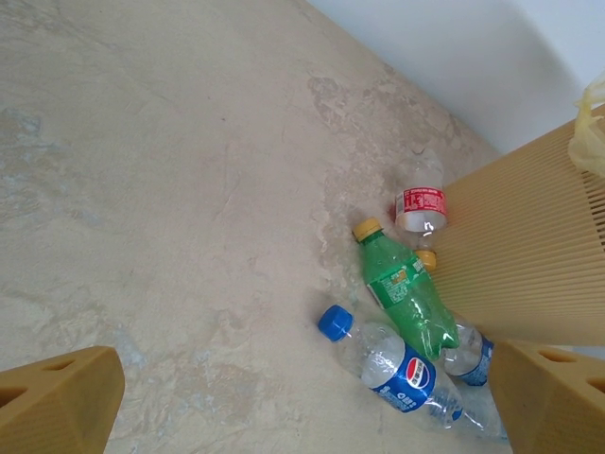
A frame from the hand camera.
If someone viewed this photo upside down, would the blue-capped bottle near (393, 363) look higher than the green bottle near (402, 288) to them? yes
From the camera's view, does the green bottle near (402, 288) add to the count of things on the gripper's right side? yes
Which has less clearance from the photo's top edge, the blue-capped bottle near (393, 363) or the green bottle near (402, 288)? the green bottle
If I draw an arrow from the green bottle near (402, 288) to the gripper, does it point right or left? left
